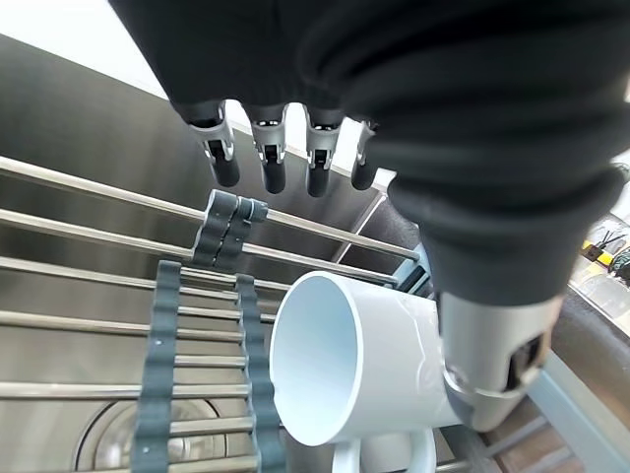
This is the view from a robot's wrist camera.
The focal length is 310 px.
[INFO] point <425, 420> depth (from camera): 15.6 centimeters
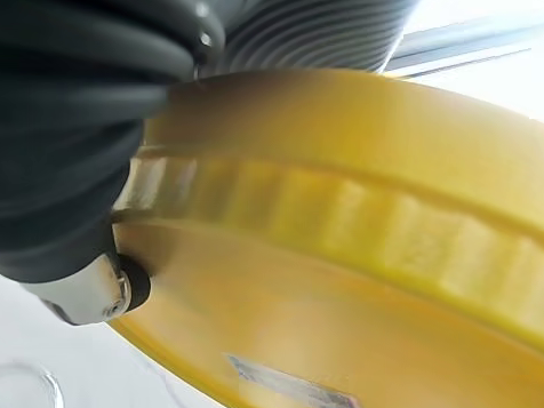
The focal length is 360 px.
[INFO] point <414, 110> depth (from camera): 7.4 centimeters
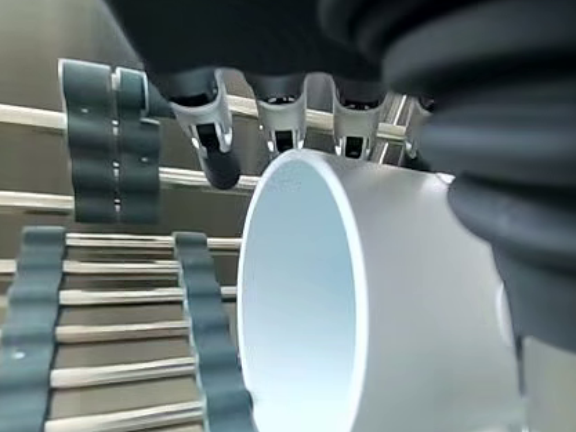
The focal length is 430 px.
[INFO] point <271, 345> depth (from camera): 15.4 centimeters
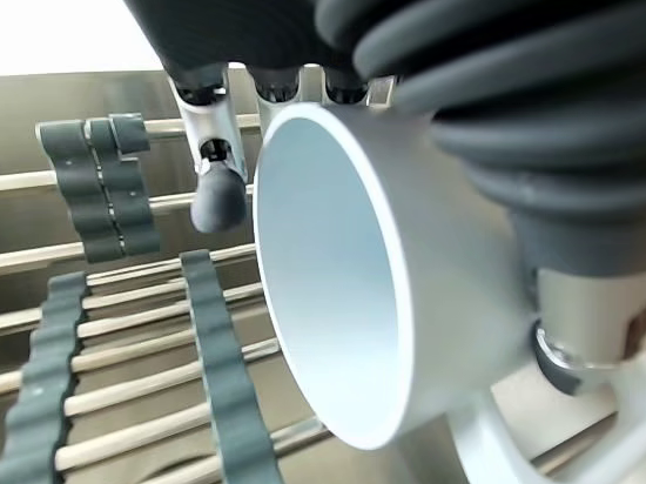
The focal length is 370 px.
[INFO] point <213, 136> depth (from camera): 13.0 centimeters
